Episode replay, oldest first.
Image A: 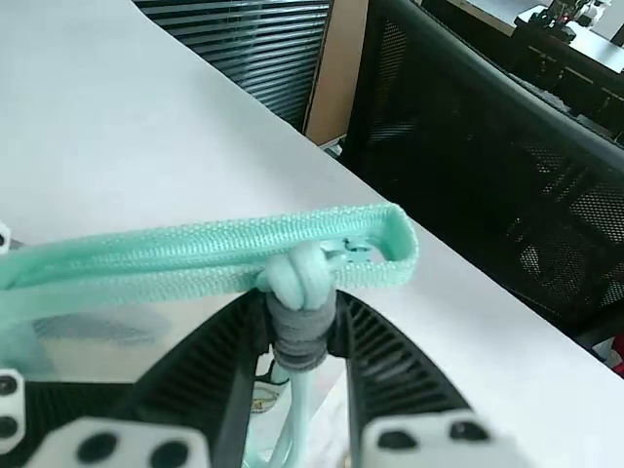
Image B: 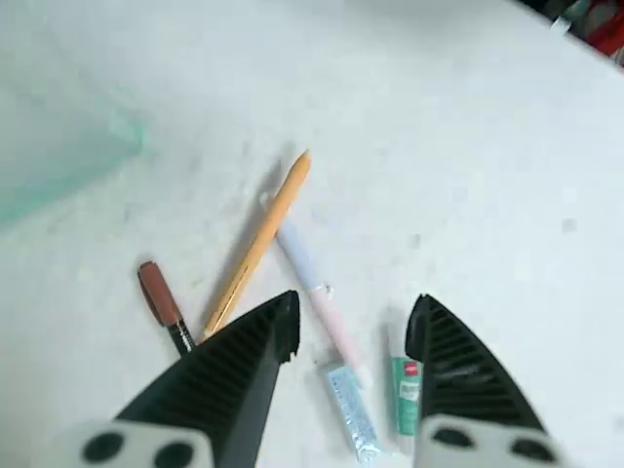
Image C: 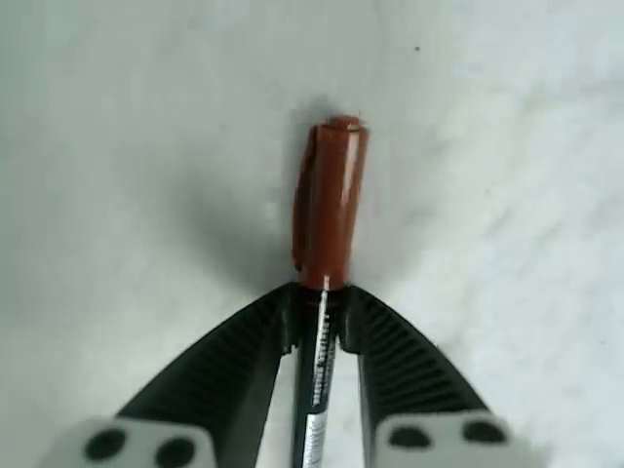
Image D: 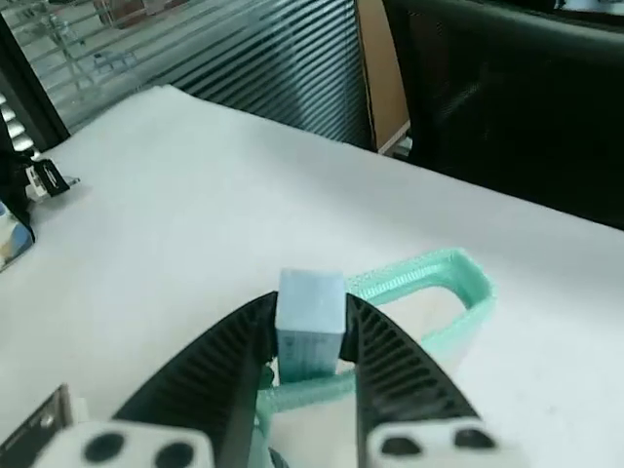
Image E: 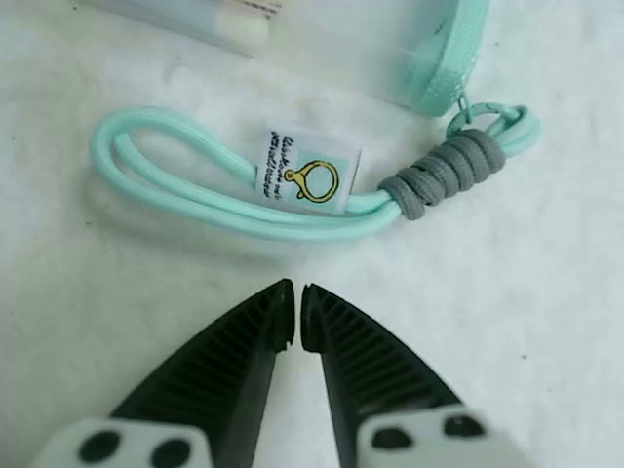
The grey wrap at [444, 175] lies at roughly 14.2 centimetres from the camera.
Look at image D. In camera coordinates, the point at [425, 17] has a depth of 40.6 centimetres.
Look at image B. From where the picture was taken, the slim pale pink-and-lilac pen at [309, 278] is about 28.4 centimetres away.
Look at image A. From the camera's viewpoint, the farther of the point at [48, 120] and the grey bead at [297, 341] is the point at [48, 120].
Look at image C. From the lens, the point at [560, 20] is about 10.2 centimetres away.
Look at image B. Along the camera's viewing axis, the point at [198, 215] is 28.0 centimetres out.
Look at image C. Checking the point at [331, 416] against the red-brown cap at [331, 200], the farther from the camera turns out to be the point at [331, 416].
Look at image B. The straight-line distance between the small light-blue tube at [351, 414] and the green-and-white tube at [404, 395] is 3.6 centimetres.
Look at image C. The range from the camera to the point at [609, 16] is 10.2 centimetres.
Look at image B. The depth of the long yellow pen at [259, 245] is 27.4 centimetres.
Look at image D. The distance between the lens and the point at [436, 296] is 38.5 centimetres.
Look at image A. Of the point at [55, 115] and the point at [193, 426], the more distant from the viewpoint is the point at [55, 115].
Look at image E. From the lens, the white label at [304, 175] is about 14.4 centimetres away.
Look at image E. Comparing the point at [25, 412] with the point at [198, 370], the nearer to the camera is the point at [198, 370].
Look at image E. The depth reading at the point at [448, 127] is 15.4 centimetres.
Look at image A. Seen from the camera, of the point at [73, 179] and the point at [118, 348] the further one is the point at [73, 179].
